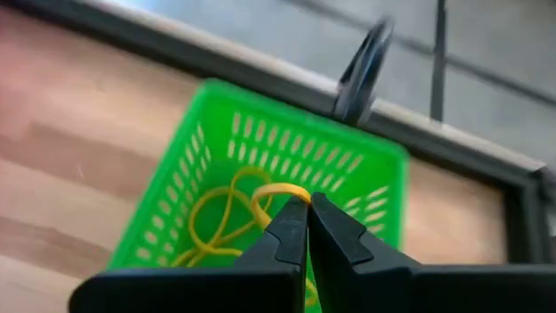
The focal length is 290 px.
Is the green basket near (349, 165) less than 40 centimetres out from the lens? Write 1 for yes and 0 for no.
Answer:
1
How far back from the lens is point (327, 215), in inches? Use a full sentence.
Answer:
From where the picture was taken, point (327, 215) is about 3.2 inches away.
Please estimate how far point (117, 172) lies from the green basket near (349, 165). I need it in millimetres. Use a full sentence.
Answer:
Going straight from point (117, 172) to the green basket near (349, 165) covers 139 millimetres.
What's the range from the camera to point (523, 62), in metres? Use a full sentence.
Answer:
Measured from the camera, point (523, 62) is 1.777 metres away.
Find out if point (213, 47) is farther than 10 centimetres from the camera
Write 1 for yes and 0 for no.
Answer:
1
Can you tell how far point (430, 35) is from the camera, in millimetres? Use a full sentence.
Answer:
Point (430, 35) is at a depth of 1702 millimetres.
